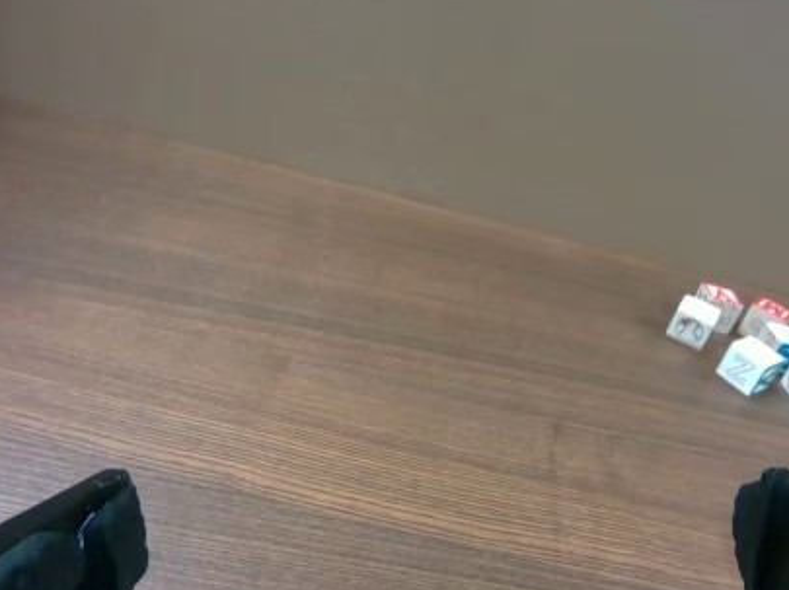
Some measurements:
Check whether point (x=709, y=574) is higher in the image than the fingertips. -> No
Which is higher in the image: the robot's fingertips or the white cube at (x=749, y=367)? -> The white cube at (x=749, y=367)
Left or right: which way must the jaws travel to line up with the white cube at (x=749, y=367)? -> Right
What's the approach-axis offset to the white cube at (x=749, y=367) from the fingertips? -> 0.319 m
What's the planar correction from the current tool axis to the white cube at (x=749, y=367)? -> 0.219 m to the right and 0.190 m down
